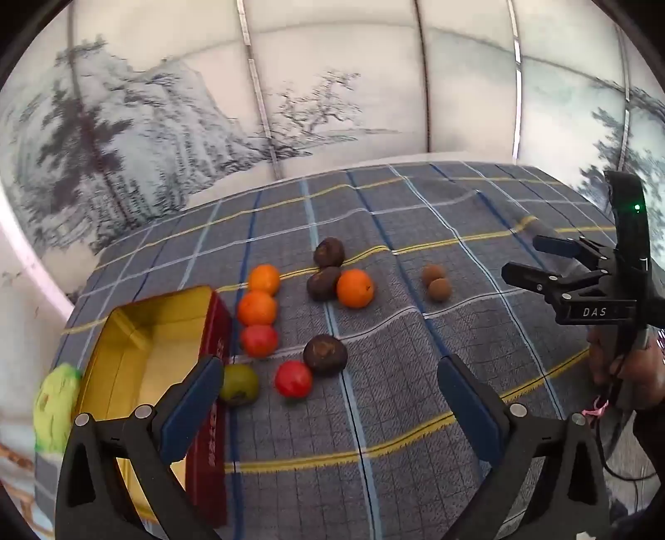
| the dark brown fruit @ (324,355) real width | 3.8 cm |
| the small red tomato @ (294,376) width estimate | 3.1 cm |
